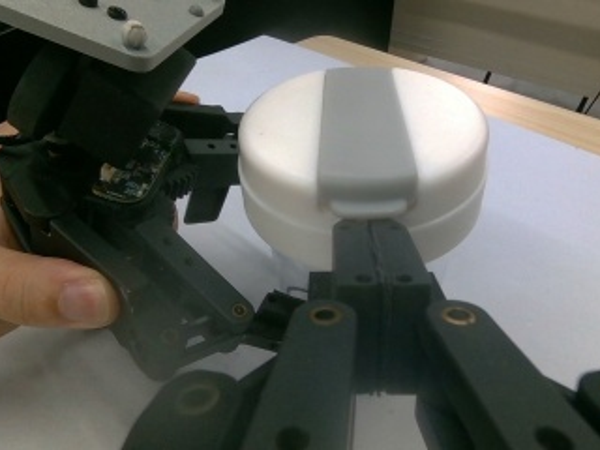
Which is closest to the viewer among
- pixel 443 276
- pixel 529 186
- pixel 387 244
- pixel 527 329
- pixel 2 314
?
pixel 387 244

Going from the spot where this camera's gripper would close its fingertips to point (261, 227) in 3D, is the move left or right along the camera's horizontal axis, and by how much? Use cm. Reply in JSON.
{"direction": "left", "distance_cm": 2.7}

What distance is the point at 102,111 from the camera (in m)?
0.111

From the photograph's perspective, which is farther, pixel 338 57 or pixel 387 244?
pixel 338 57

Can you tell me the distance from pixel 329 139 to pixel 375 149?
0.012 meters

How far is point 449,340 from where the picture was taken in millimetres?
62

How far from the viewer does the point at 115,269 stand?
0.378 ft

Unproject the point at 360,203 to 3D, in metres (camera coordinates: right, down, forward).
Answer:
(0.014, -0.005, 0.089)

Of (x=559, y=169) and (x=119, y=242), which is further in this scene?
(x=559, y=169)

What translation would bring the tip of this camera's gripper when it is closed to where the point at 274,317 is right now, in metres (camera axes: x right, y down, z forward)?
(-0.025, 0.022, 0.014)

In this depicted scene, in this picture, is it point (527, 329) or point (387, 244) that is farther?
point (527, 329)

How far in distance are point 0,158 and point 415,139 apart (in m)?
0.122

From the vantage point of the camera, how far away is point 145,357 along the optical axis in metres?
0.119

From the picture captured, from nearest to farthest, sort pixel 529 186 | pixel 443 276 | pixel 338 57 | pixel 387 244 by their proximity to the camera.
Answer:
pixel 387 244
pixel 443 276
pixel 529 186
pixel 338 57

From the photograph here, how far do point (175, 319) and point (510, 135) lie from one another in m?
0.303

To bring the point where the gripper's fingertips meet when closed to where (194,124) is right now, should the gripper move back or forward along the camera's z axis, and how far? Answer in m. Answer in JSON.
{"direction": "forward", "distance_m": 0.066}

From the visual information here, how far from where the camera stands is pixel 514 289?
0.212m

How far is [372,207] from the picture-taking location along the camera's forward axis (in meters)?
0.089

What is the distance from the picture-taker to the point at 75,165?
0.130 metres

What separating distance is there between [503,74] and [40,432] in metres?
1.529

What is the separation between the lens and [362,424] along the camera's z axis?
0.555ft

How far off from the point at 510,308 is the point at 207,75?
1.261 feet

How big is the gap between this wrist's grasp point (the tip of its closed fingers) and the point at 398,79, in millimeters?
63

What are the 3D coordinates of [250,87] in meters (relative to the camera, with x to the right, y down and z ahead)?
(-0.050, -0.142, 0.423)

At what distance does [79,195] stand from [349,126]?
0.083 metres

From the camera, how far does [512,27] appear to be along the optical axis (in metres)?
1.234

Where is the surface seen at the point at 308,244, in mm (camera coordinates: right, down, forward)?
(2, 5, 98)
